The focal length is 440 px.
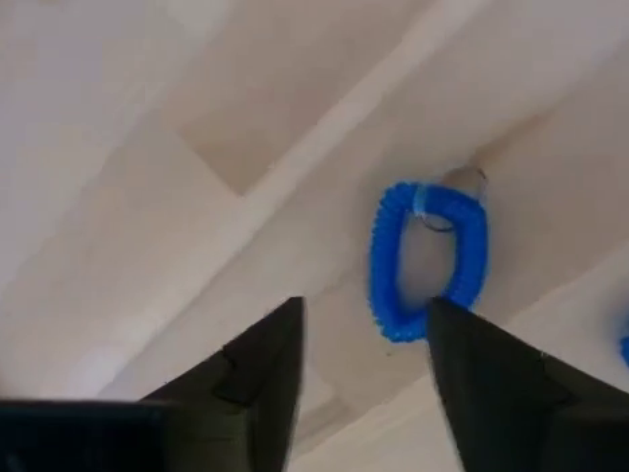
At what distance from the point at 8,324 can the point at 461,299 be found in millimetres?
202

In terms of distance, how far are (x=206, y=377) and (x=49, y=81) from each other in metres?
0.157

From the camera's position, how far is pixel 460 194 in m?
0.138

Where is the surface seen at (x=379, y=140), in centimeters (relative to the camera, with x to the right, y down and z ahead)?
(2.2, -3.2, 14.5)

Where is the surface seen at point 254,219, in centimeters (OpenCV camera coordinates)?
(-2.2, -0.6, 16.2)

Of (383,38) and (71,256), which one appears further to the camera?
(71,256)

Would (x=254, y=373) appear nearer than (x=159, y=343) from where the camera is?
Yes

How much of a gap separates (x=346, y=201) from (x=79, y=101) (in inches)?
4.31

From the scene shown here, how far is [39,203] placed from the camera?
7.19 inches

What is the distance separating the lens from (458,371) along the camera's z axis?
8.3 centimetres

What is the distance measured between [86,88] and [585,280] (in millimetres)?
190

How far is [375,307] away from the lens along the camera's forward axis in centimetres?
15.1

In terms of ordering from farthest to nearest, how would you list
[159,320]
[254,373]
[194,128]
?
[159,320] > [194,128] > [254,373]

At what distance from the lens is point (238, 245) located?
0.544 feet

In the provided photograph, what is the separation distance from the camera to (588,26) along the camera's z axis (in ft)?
0.407

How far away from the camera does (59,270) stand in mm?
188

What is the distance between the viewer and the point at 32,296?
0.195 metres

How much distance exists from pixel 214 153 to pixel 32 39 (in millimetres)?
84

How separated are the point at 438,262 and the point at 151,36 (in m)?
0.129

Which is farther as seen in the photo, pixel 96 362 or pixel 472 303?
pixel 96 362

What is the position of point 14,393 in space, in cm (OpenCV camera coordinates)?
(-14.7, 7.7, 21.2)

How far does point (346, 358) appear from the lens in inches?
6.54

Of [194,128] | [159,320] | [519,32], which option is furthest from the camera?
[159,320]
